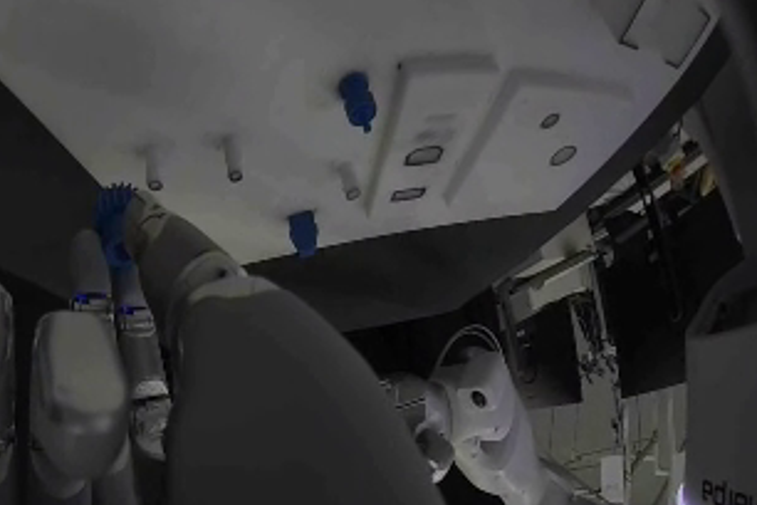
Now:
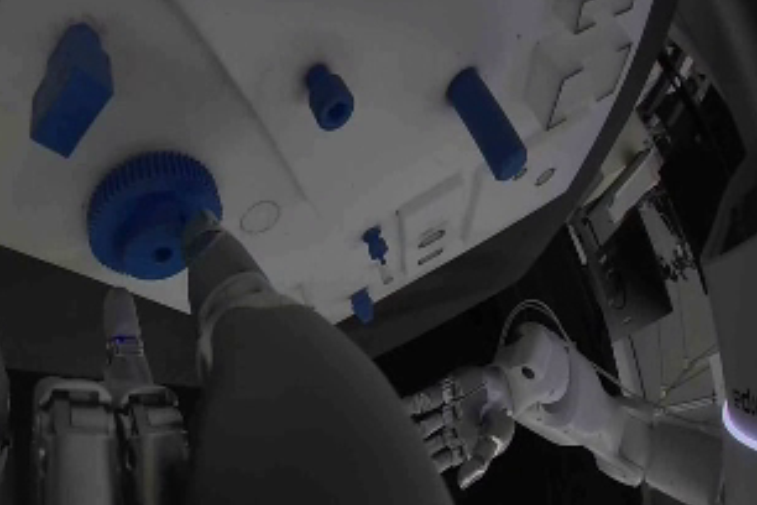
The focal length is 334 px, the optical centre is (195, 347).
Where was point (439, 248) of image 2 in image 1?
[421, 186]
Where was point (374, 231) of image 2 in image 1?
[362, 79]
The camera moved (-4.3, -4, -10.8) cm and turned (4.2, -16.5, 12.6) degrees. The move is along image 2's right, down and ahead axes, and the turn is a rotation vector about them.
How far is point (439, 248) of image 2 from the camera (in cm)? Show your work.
In image 1: (421, 186)
Lens distortion: too large to triangulate
Depth ≈ 25.1 cm
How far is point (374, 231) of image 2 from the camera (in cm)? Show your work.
In image 1: (362, 79)
Lens distortion: too large to triangulate
Depth ≈ 21.2 cm
